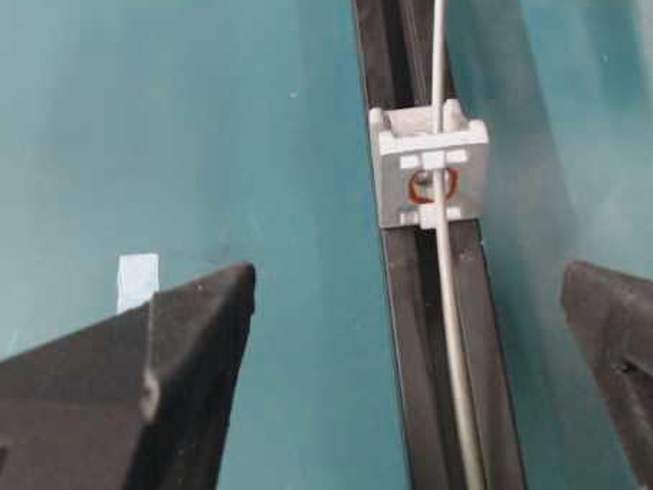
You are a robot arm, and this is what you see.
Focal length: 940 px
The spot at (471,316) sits 0.178m from the camera.
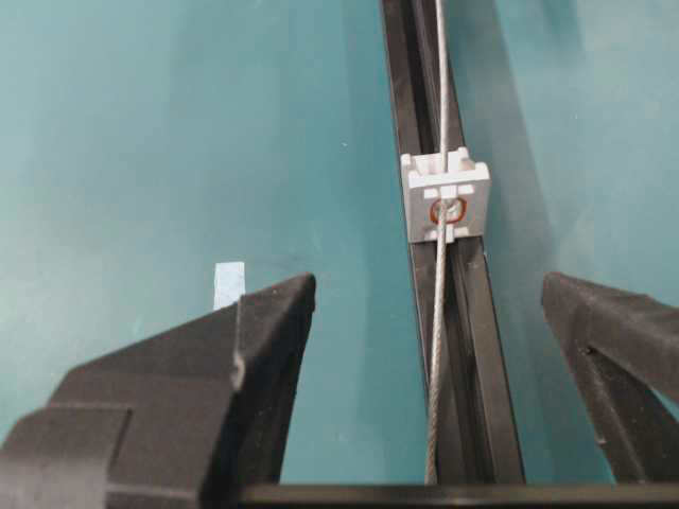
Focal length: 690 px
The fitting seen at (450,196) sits 0.167m from the camera.
